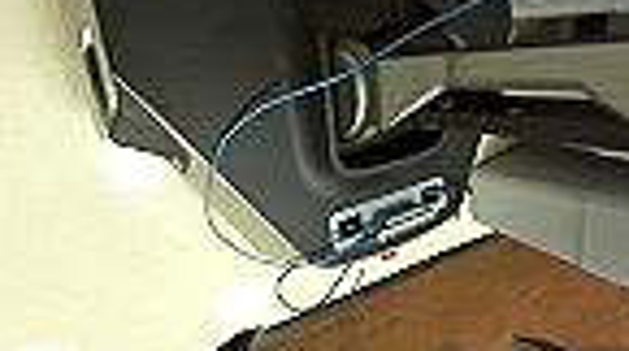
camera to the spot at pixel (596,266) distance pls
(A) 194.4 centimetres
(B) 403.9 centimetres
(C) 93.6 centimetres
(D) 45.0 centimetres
(C) 93.6 centimetres
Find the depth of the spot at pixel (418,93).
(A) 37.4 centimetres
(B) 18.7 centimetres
(A) 37.4 centimetres
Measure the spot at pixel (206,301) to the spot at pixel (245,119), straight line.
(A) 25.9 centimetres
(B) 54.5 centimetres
(B) 54.5 centimetres
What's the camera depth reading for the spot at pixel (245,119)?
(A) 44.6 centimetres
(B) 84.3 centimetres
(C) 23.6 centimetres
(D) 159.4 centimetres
(A) 44.6 centimetres
